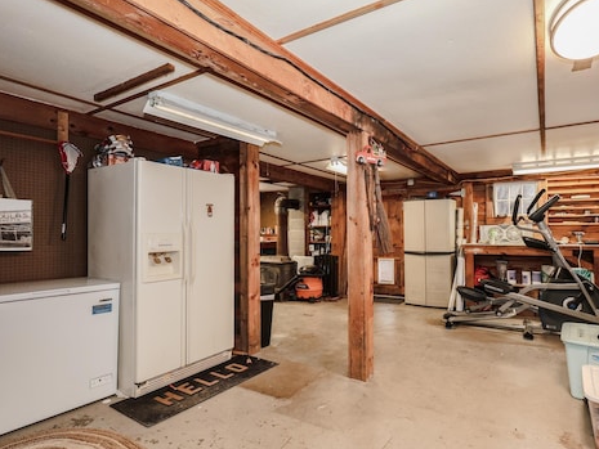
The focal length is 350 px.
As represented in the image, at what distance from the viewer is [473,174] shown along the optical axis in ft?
18.9

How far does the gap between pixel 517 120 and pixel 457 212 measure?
302 centimetres

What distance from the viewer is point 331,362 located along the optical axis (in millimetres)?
3419

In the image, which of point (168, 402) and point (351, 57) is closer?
point (351, 57)

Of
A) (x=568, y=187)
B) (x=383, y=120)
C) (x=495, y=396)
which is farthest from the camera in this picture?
(x=568, y=187)

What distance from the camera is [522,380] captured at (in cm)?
280

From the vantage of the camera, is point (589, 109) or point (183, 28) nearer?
point (183, 28)

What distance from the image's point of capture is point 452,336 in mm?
4091

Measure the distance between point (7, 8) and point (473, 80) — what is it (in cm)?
251

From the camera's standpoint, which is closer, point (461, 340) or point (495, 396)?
point (495, 396)

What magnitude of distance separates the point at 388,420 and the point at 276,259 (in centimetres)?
442

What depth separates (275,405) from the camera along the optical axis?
2622 millimetres

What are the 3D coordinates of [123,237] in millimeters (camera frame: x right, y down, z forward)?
(-1366, 105, 2983)

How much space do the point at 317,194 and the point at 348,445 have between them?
18.1 feet

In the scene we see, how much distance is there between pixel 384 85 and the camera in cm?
239

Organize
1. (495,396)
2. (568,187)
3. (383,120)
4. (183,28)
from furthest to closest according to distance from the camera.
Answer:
(568,187) → (383,120) → (495,396) → (183,28)

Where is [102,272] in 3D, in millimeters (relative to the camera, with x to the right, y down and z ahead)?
(-1627, 404, 3195)

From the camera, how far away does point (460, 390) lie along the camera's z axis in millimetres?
2690

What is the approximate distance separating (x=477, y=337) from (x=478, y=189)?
290cm

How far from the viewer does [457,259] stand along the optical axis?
5.44m

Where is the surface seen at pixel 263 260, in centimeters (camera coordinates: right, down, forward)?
(-61, 65, 646)

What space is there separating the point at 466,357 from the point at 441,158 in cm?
263

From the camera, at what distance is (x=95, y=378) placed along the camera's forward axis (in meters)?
2.85
